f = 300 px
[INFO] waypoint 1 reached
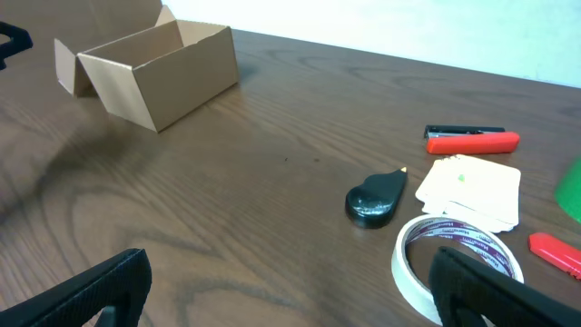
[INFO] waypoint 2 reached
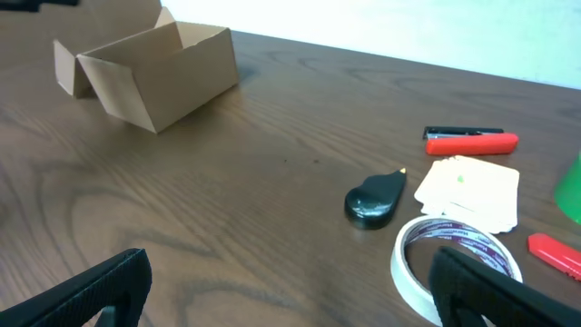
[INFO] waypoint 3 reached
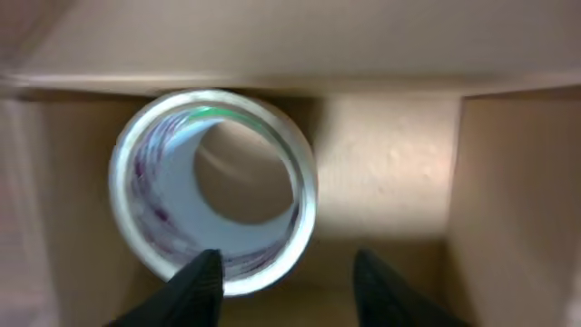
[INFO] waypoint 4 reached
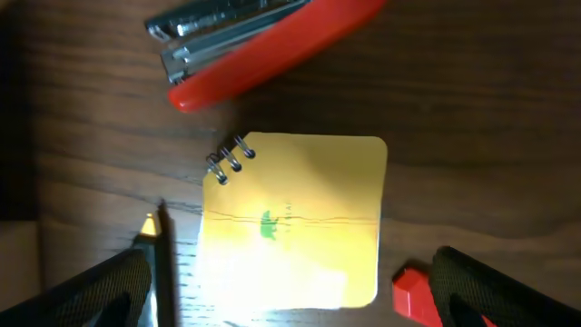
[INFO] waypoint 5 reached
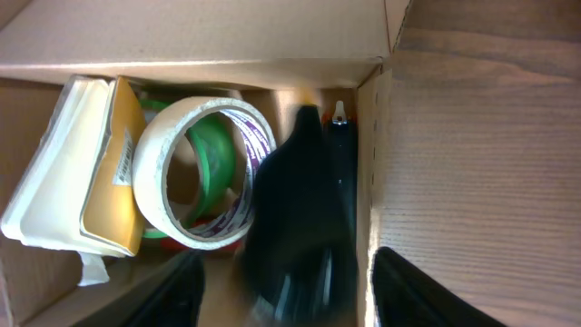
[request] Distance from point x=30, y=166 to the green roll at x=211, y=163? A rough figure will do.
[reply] 8 cm
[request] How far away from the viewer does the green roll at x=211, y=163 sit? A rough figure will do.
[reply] 18 cm
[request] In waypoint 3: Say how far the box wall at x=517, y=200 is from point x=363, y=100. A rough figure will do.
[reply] 10 cm
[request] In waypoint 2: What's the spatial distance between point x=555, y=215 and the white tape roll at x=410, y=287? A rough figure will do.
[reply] 18 cm
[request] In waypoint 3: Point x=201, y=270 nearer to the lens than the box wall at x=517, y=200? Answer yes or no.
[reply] yes
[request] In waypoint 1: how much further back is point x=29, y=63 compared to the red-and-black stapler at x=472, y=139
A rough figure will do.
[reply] 36 cm
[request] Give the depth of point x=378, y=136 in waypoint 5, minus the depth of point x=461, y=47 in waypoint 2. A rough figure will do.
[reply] -41 cm
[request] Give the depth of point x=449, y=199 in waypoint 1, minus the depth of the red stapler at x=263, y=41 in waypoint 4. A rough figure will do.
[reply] 17 cm
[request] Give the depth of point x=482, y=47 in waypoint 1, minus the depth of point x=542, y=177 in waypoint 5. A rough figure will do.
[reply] 31 cm
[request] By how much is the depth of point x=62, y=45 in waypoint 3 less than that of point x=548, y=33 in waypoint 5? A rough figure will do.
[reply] 7 cm
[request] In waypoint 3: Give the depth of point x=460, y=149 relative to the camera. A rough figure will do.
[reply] 17 cm
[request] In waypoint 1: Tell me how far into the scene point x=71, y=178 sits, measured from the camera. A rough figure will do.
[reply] 37 cm
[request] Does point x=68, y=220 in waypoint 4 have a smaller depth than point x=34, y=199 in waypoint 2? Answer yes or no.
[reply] yes
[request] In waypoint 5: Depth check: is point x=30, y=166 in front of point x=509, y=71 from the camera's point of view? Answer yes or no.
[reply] yes
